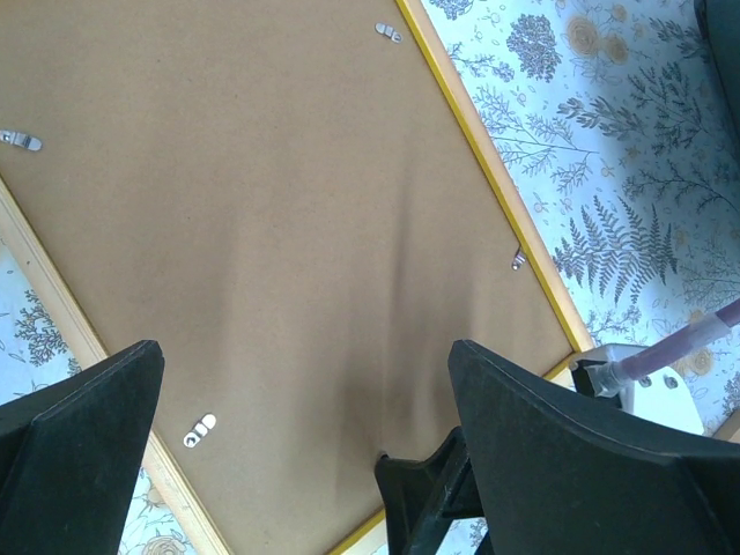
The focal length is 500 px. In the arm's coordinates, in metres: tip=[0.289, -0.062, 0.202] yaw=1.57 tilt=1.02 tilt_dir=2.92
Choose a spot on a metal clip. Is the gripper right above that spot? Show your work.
Metal clip: pixel (12, 138)
Spot straight below the gripper: (217, 340)
Gap right in the image ≈ -0.126 m
Gap up in the image ≈ 0.121 m
Image right, in the arm's axes = (cos(yaw), sin(yaw)) = (cos(1.57), sin(1.57)) = (0.001, 1.000)
Image up, in the arm's axes = (-sin(yaw), cos(yaw)) = (-1.000, 0.001)
Move = gap right · image right + gap up · image up = -0.126 · (0.001, 1.000) + 0.121 · (-1.000, 0.001) = (-0.121, -0.126) m
New position = tip + move = (0.289, -0.062) + (-0.121, -0.126) = (0.168, -0.188) m
Distance to move = √((-0.121)² + (-0.126)²) = 0.175 m
Lined up (within 0.02 m)? 0.175 ≥ 0.02, so no
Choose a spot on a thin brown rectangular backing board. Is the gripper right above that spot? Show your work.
Thin brown rectangular backing board: pixel (260, 207)
Spot straight below the gripper: (217, 340)
Gap right in the image ≈ 0.028 m
Gap up in the image ≈ 0.091 m
Image right, in the arm's axes = (cos(yaw), sin(yaw)) = (cos(1.57), sin(1.57)) = (0.001, 1.000)
Image up, in the arm's axes = (-sin(yaw), cos(yaw)) = (-1.000, 0.001)
Move = gap right · image right + gap up · image up = 0.028 · (0.001, 1.000) + 0.091 · (-1.000, 0.001) = (-0.091, 0.028) m
New position = tip + move = (0.289, -0.062) + (-0.091, 0.028) = (0.198, -0.034) m
Distance to move = √((-0.091)² + 0.028²) = 0.095 m
Lined up (within 0.02 m)? 0.095 ≥ 0.02, so no
